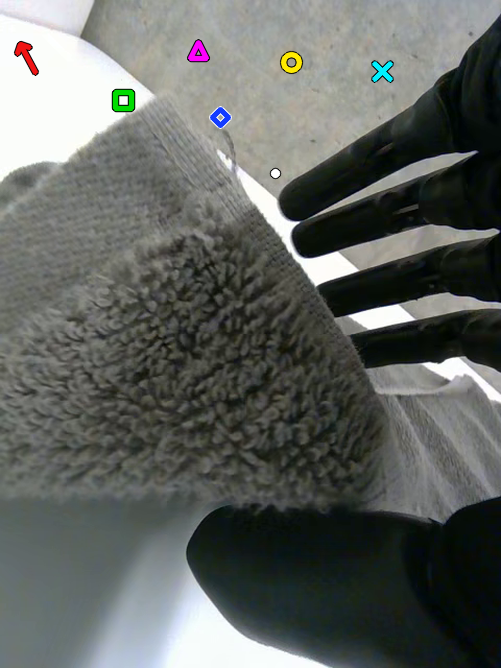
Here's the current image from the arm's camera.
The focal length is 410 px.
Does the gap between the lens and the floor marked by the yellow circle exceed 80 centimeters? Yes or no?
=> no
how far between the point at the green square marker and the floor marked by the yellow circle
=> About 24.1 centimeters, straight-line.
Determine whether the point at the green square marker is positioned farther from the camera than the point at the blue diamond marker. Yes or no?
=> no
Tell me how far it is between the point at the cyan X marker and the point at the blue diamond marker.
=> Just about 23.7 centimeters.
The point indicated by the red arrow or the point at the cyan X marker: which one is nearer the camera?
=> The closer one is the point indicated by the red arrow.
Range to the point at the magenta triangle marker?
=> Approximately 58.3 centimeters.
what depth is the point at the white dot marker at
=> Depth: 64.3 centimeters.
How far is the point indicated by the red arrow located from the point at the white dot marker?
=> It comes to 35.9 centimeters.
